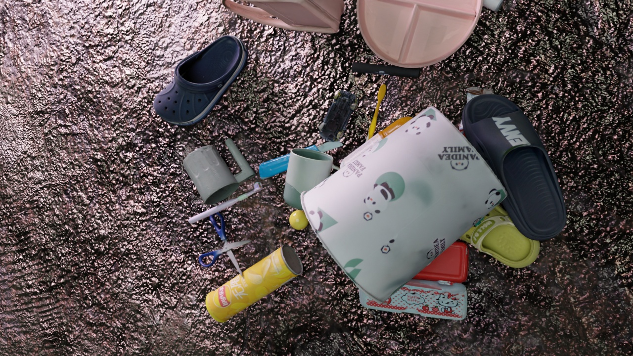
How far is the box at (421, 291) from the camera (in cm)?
84.7
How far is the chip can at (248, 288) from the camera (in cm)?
94.7
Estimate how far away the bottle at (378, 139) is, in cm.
83.5
